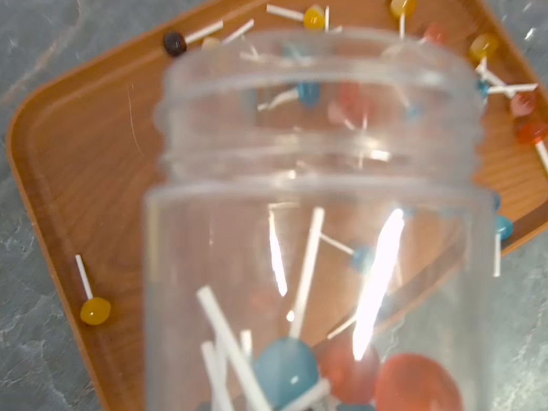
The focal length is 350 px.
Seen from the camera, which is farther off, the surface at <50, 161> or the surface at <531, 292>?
the surface at <50, 161>
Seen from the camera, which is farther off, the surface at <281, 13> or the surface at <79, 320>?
the surface at <281, 13>
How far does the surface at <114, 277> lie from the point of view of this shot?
about 21.5cm
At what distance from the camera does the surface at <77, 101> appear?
about 24.4cm
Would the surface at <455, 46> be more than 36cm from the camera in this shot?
nope
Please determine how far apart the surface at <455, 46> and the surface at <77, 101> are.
about 24.9cm
